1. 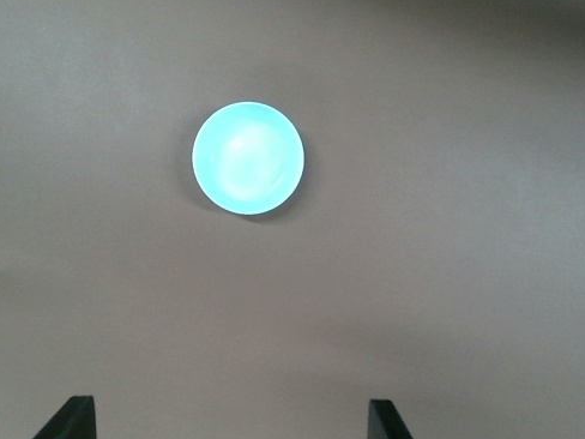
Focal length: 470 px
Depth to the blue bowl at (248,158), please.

534 millimetres.

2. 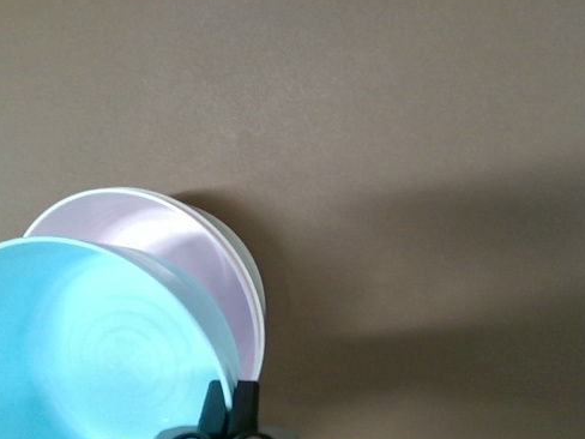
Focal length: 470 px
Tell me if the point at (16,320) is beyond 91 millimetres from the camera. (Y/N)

Y.

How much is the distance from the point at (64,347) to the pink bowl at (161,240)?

68 millimetres.

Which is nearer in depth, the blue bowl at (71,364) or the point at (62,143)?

The blue bowl at (71,364).

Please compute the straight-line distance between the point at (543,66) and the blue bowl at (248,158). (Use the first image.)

362 millimetres.

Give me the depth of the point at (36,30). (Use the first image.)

519 millimetres.

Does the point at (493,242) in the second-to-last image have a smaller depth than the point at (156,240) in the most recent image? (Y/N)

N.

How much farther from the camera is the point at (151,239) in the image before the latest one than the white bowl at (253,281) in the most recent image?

320 millimetres.

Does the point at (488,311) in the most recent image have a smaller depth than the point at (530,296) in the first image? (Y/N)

Y.

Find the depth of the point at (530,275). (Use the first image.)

575 millimetres.

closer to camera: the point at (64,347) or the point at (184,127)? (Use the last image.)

The point at (64,347).

